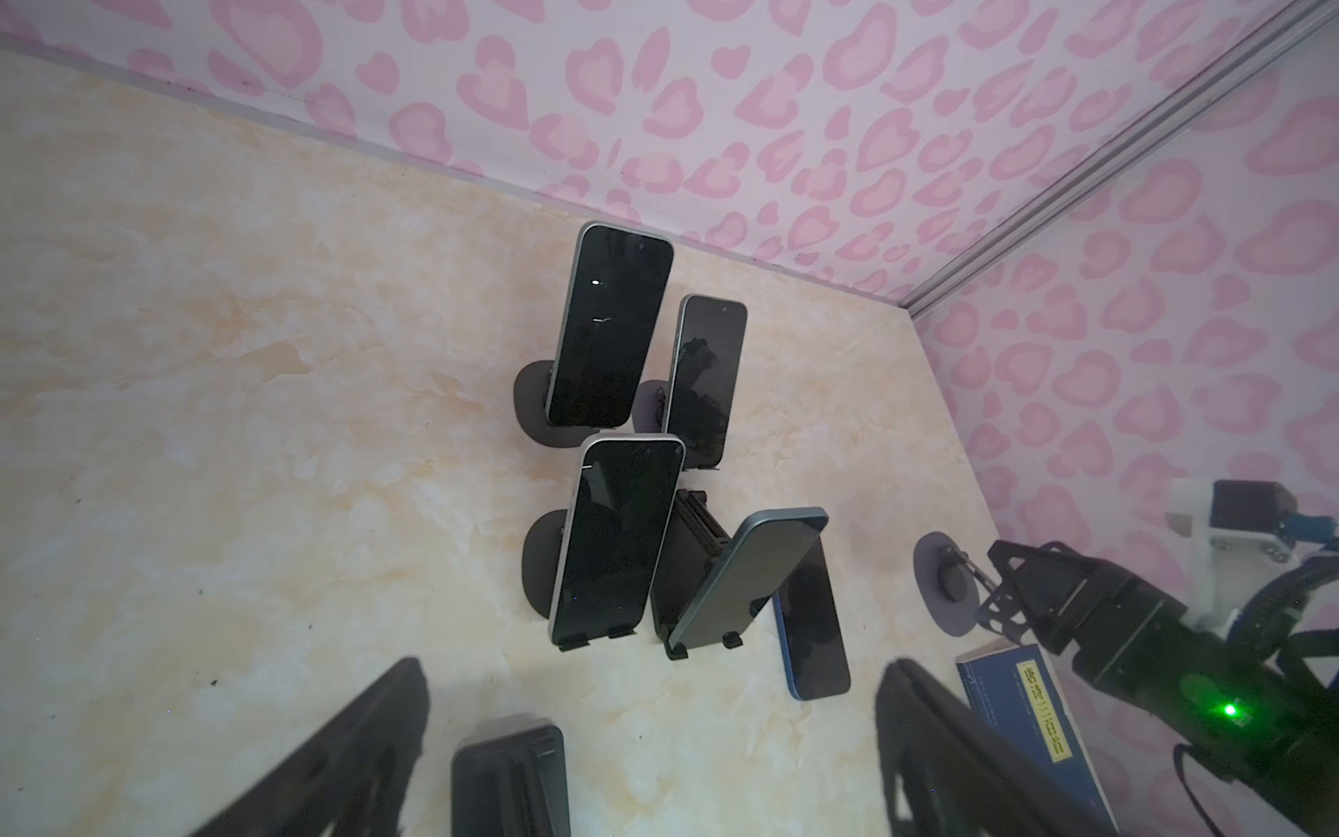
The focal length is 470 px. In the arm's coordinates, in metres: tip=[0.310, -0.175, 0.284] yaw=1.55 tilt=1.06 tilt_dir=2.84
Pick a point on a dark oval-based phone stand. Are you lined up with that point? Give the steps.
Dark oval-based phone stand: at (539, 562)
Spot straight below the gripper: (455, 707)
Error right in the image ≈ 0.043 m
Error up in the image ≈ 0.091 m
Image right, in the arm's axes = (cos(yaw), sin(yaw)) = (cos(1.55), sin(1.55)) = (0.021, 1.000)
Image up, in the arm's axes = (-sin(yaw), cos(yaw)) = (-1.000, 0.021)
Move = error right × image right + error up × image up = 0.043 × (0.021, 1.000) + 0.091 × (-1.000, 0.021) = (-0.090, 0.045) m
Goal = tip + move = (0.310, -0.175) + (-0.090, 0.045) = (0.220, -0.130) m
Distance to move = √((-0.090)² + 0.045²) = 0.101 m
Lined up (within 0.02 m)? 0.101 ≥ 0.02, so no
